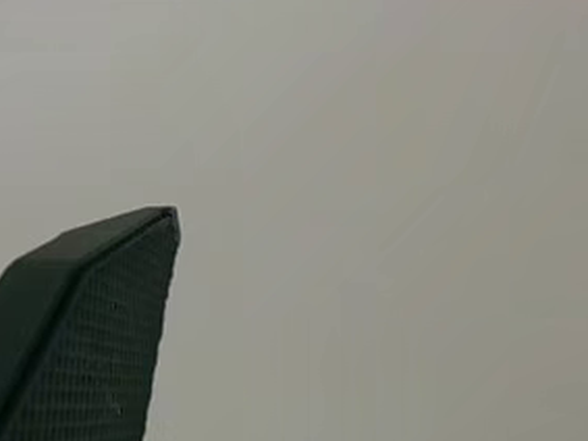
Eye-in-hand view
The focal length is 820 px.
Let me know the depth of point (75, 365).
A) 6 inches B) 3 inches
-> B
Let me know the depth of point (52, 331).
A) 3 inches B) 6 inches
-> A
Let me know the depth of point (86, 290). Round it.
-> 3 inches
Let me know the depth of point (161, 252).
A) 4 inches B) 27 inches C) 7 inches D) 14 inches
-> A
Let me know the depth of point (111, 439).
A) 7 inches B) 3 inches
-> B
